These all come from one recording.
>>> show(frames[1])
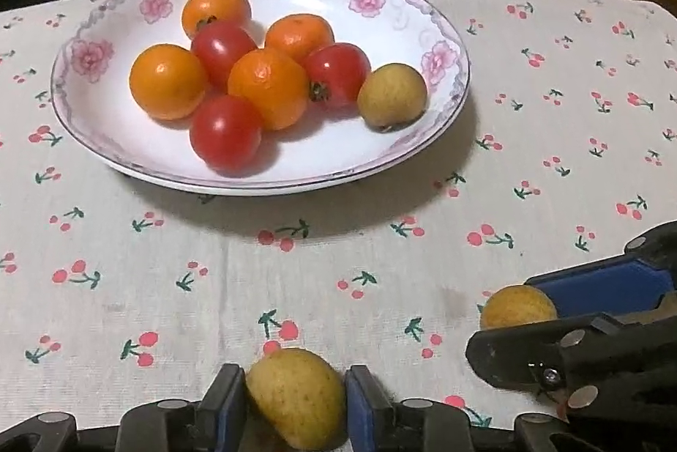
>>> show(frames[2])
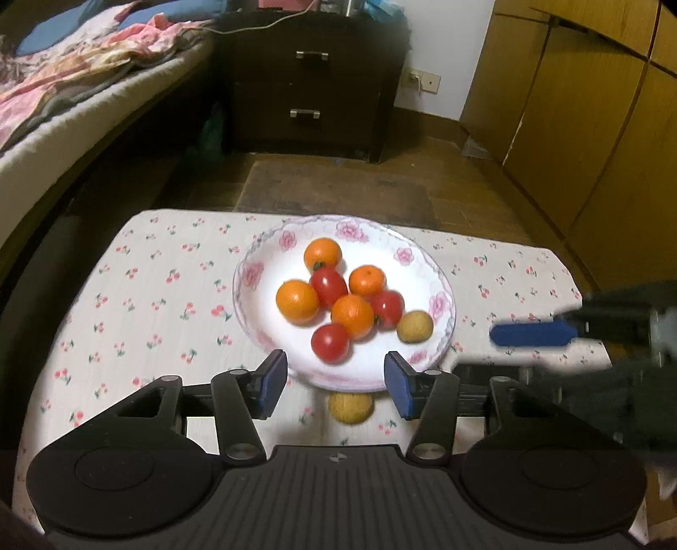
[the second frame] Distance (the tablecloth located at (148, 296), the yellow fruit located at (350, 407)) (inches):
8
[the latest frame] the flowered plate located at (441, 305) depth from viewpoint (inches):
10
